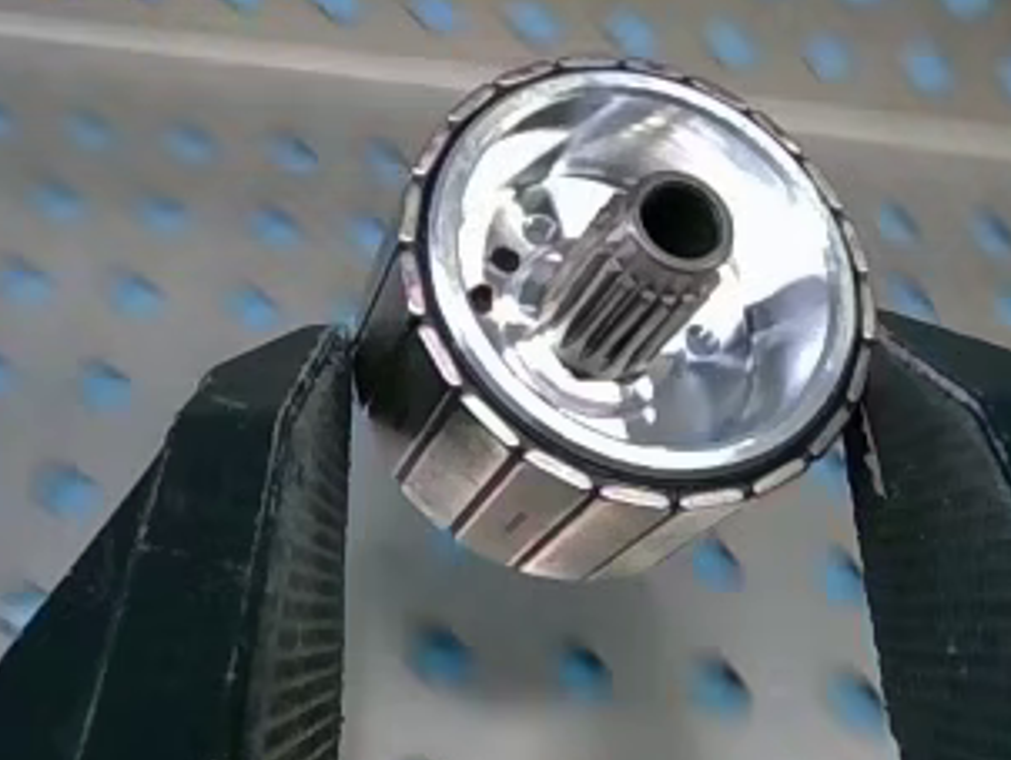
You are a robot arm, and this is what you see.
1 centimetre: is the ribbed silver metal roller wider than that? (yes/no)

yes

